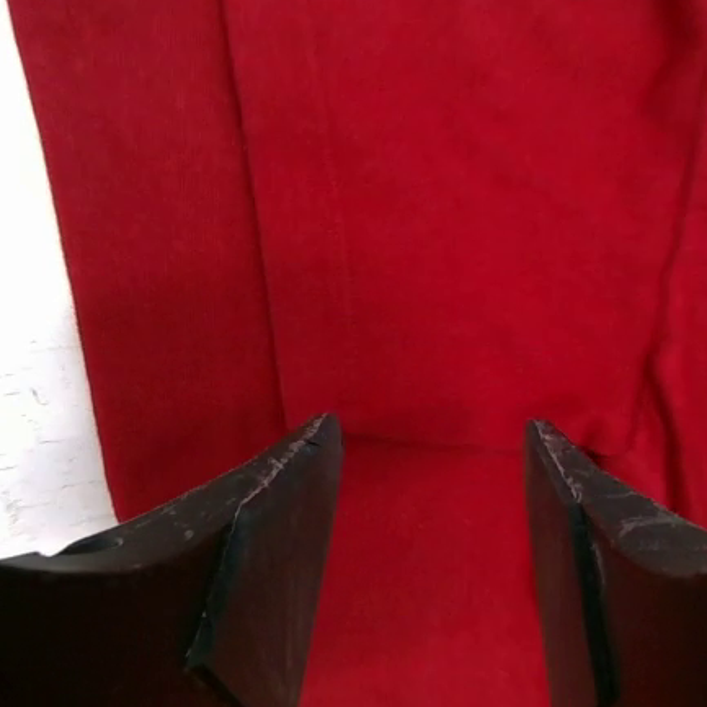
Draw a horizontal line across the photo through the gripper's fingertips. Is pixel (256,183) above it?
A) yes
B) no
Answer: A)
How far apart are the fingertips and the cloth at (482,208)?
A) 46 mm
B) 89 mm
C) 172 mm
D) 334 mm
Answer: B)
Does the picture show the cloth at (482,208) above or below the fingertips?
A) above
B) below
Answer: A)
